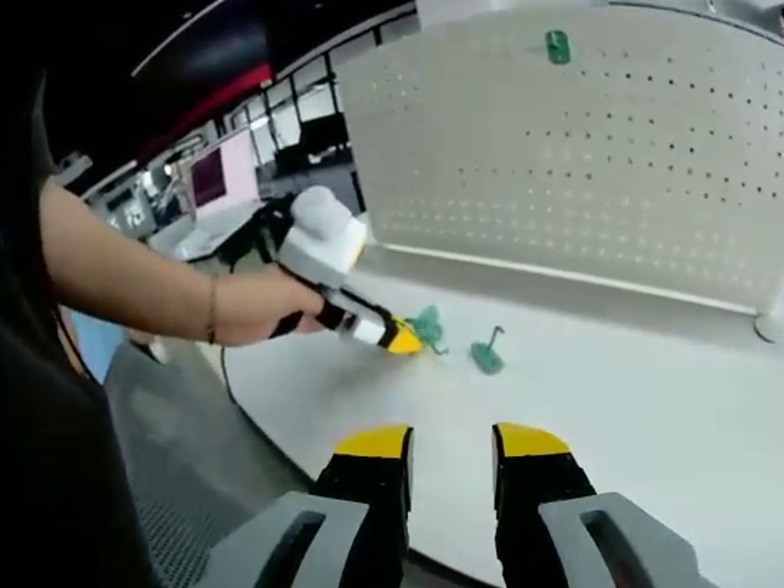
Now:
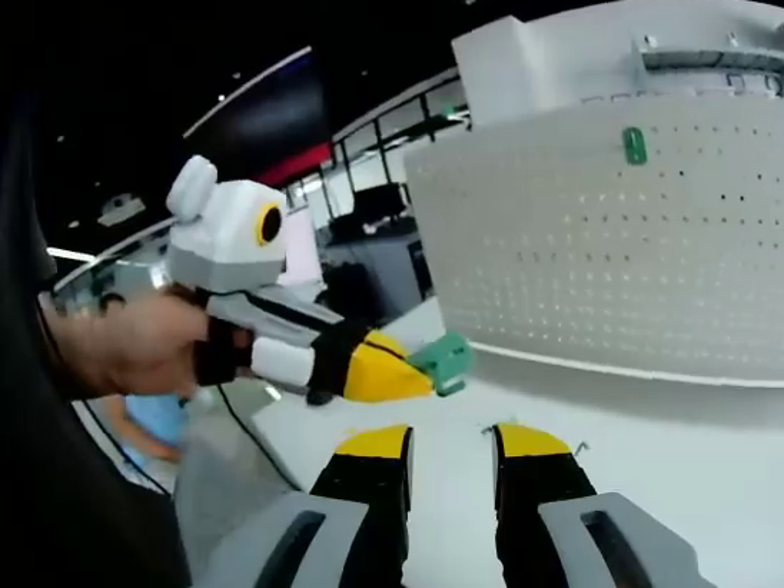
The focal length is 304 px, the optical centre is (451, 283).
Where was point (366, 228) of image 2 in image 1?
[311, 158]
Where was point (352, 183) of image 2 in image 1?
[299, 116]
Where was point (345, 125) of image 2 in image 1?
[295, 59]
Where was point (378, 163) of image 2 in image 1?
[327, 96]
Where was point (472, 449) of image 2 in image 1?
hidden
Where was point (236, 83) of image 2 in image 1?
[185, 20]
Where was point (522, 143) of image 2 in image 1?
[448, 45]
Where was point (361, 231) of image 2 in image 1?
[306, 161]
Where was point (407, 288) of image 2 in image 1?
hidden
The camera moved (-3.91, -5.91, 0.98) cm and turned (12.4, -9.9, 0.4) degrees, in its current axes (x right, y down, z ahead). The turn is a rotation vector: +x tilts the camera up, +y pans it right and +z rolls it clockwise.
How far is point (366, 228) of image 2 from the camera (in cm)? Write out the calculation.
Same point in image 1: (311, 158)
Lens distortion: too large to triangulate
Depth by eye ≈ 289.1 cm
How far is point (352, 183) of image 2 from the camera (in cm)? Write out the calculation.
Same point in image 1: (299, 116)
Lens distortion: too large to triangulate
Depth by eye ≈ 508.2 cm
